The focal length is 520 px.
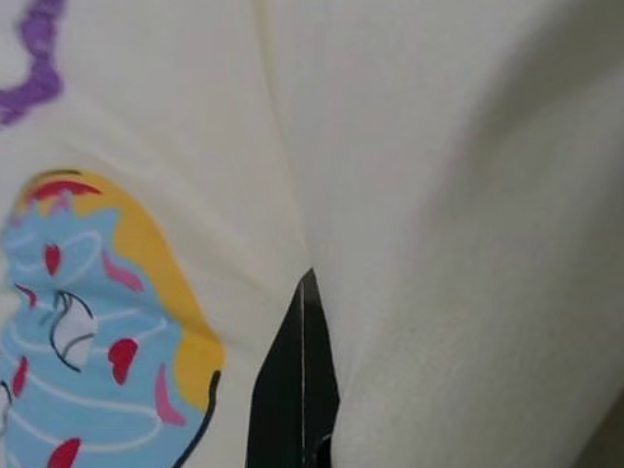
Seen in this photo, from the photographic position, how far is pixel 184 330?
125mm

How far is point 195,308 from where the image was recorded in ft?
0.409

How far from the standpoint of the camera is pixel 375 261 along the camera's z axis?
0.216 feet

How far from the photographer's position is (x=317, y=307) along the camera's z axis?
6.8 cm

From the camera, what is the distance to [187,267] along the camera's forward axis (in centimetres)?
12.9

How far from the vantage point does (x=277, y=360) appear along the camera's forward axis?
71 mm

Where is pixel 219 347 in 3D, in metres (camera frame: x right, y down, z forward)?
(-0.021, 0.026, 0.119)

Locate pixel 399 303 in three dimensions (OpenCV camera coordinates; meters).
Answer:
(0.011, 0.009, 0.065)

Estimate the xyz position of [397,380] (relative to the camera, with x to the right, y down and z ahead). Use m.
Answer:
(0.011, 0.018, 0.066)

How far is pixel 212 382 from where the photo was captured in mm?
117

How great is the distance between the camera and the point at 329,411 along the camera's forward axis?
66mm

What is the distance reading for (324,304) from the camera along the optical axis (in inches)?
2.73

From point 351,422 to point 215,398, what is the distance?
0.058m
